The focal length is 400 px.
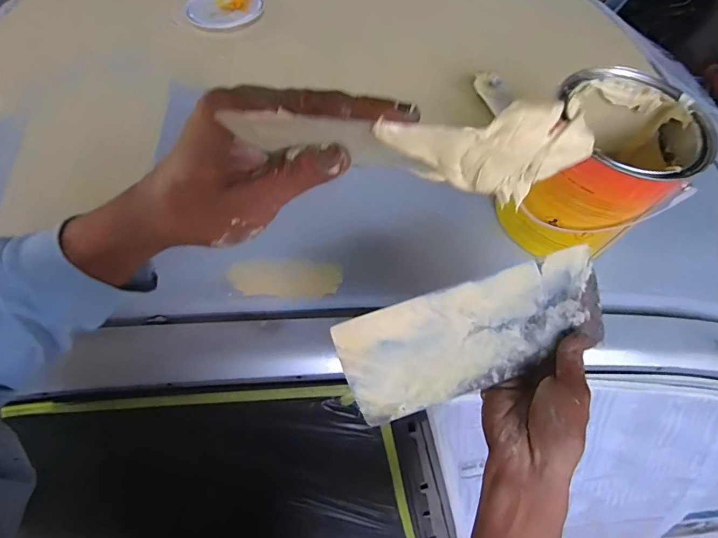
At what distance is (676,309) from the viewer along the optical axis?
0.536 metres

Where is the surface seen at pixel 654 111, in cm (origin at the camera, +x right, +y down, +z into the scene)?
(32.9, -17.5, 45.9)

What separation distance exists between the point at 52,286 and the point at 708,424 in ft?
2.446

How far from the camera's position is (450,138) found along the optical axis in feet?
0.528

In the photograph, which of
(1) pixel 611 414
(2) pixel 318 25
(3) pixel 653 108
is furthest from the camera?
(2) pixel 318 25

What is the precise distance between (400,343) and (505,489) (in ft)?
0.448

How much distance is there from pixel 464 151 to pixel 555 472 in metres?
0.259

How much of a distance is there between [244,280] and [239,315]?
44 millimetres

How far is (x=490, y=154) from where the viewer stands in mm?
164

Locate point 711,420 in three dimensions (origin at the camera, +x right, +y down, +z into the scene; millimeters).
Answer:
(468, 202, 539)

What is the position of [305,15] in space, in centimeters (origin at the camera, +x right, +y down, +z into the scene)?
(-11.5, -53.5, 85.0)

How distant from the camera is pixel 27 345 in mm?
246

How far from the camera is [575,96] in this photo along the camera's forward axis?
1.507ft

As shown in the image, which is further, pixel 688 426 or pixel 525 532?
pixel 688 426

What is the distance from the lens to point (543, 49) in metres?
1.005

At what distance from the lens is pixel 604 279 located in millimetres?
541

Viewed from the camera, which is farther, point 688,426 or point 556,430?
point 688,426

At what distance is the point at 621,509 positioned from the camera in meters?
0.619

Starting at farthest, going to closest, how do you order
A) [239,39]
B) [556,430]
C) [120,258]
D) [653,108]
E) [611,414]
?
[239,39]
[611,414]
[653,108]
[556,430]
[120,258]

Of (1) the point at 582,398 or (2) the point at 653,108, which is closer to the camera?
(1) the point at 582,398

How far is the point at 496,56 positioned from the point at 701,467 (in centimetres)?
96.4

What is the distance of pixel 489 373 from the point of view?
338mm

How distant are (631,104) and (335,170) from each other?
448mm
